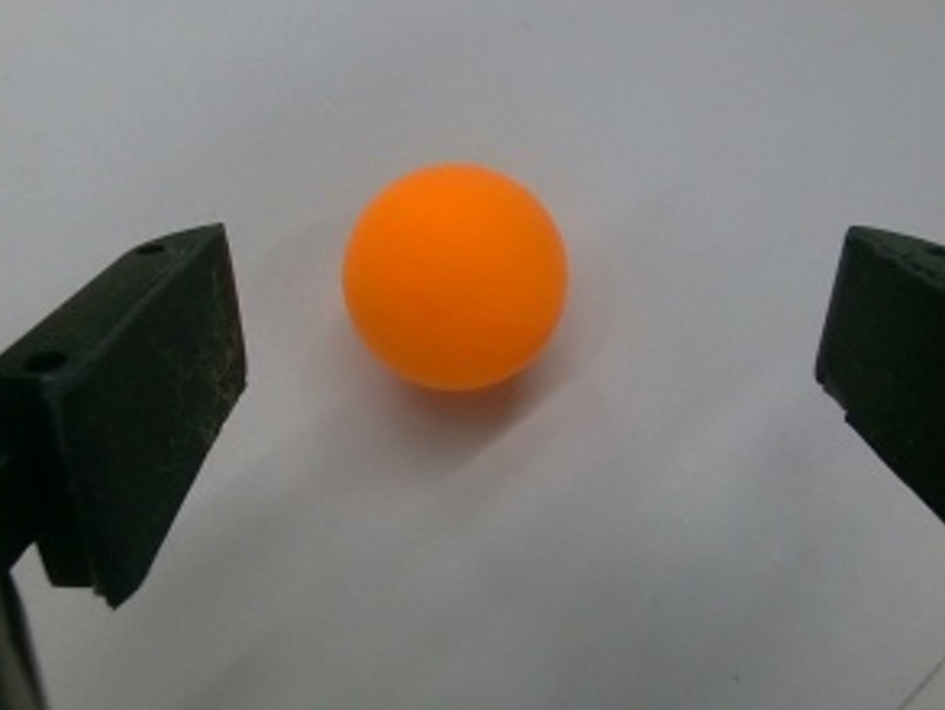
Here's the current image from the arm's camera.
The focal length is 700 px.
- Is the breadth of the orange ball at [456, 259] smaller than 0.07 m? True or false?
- True.
